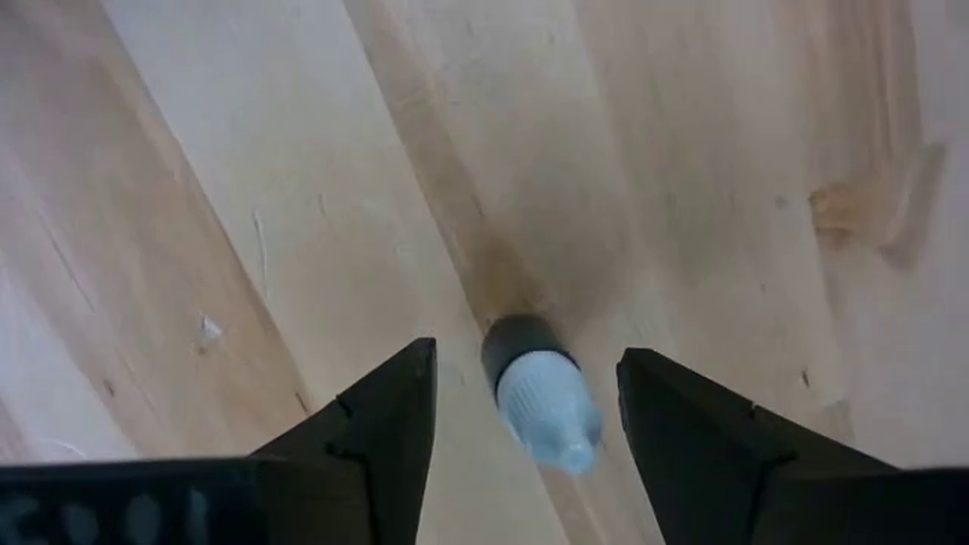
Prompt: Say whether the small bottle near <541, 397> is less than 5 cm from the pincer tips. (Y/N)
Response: Y

